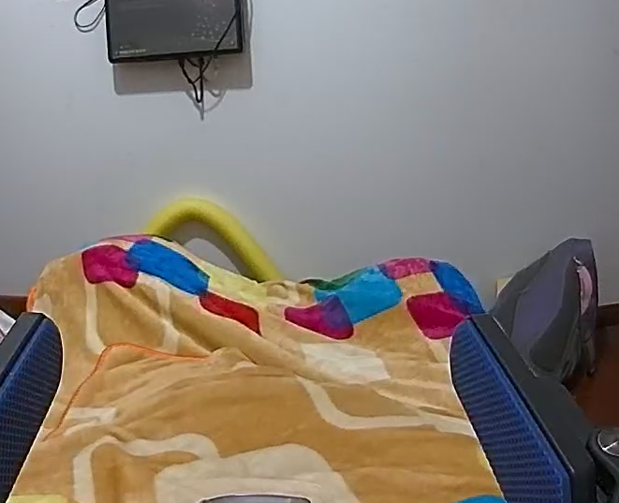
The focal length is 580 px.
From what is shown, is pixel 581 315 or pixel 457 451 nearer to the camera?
pixel 457 451

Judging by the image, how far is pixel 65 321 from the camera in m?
0.853

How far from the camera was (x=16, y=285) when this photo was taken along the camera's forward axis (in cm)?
183.6

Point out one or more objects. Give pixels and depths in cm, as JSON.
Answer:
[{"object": "backpack", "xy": [555, 303], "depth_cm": 155.1}]

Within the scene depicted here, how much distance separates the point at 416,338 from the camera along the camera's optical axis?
0.928m

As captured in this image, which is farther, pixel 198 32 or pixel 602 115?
pixel 602 115

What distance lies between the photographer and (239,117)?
166.0 cm

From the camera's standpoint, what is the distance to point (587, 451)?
0.088 m

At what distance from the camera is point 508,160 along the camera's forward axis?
1.710 metres

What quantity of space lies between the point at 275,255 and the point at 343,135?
42.5 cm

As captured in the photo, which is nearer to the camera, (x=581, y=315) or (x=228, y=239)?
(x=581, y=315)

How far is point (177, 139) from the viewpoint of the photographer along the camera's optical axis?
1.679 metres

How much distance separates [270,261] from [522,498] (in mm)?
1696

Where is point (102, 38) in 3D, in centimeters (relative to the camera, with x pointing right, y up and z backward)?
(-61.8, 63.1, -157.3)

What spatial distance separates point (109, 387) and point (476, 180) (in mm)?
1329

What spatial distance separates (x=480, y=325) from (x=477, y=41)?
166.2 centimetres

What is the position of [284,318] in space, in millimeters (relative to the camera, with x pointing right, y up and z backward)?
(-44, -120, -1026)

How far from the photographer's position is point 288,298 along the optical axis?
1096mm
